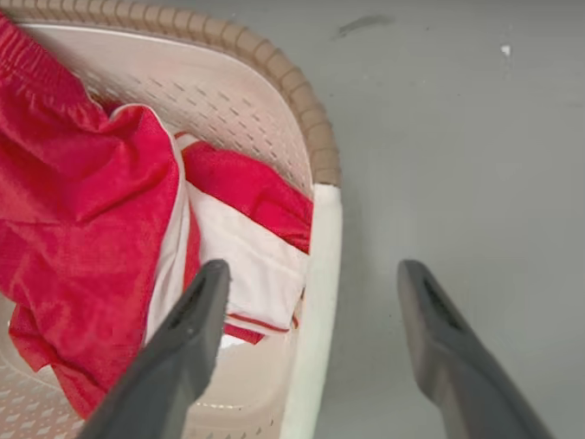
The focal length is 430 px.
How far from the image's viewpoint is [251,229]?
0.882ft

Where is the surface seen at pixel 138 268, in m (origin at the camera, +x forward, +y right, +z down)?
(0.259, -0.093, 0.030)

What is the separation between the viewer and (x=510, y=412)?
6.7 cm

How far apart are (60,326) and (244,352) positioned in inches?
4.87

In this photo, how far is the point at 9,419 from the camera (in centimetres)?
27.9

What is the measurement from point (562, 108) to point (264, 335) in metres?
0.251

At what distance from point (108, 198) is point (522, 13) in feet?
0.986

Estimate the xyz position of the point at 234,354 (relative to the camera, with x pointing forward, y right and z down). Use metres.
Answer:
(0.300, -0.042, 0.096)

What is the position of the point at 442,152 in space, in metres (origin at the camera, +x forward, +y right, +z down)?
(0.295, 0.103, -0.046)

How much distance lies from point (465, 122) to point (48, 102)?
0.838 feet

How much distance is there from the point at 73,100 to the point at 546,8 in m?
0.310

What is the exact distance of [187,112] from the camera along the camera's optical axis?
0.249m

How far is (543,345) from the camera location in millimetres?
262

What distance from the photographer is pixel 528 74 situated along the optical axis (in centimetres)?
29.2

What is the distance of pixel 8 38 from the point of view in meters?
0.206

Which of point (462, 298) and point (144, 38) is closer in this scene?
point (144, 38)

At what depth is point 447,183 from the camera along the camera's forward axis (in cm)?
29.1

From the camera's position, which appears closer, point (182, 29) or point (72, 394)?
point (182, 29)

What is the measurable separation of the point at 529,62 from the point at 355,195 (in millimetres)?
148

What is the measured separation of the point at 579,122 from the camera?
280mm
